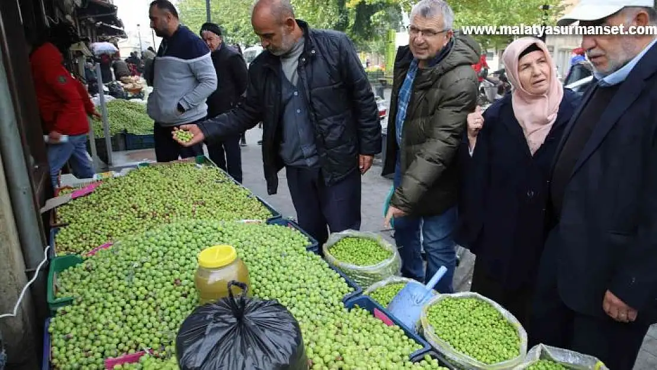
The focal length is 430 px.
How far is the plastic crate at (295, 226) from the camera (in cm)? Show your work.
Edges: (267, 219), (321, 253)
True size ≈ 46.2 cm
Size in pixels = √((321 − 267)² + (253 − 219)²) = 64 px
Depth = focal length × true size ÷ size in pixels = 430 × 46.2 ÷ 64 = 310.4 cm
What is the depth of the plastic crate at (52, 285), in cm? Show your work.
Edges: (68, 254), (52, 313)
True size ≈ 33.9 cm
Size in pixels = √((68 − 52)² + (313 − 254)²) = 61 px
Depth = focal length × true size ÷ size in pixels = 430 × 33.9 ÷ 61 = 239.0 cm
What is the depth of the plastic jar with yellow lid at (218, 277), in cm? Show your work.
Edges: (194, 281), (247, 267)
True size ≈ 23.7 cm
Size in pixels = √((247 − 194)² + (281 − 267)²) = 55 px
Depth = focal length × true size ÷ size in pixels = 430 × 23.7 ÷ 55 = 185.3 cm
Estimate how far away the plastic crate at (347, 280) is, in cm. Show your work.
Edges: (331, 265), (345, 304)
True size ≈ 22.4 cm
Size in pixels = √((345 − 331)² + (304 − 265)²) = 41 px
Depth = focal length × true size ÷ size in pixels = 430 × 22.4 ÷ 41 = 234.9 cm
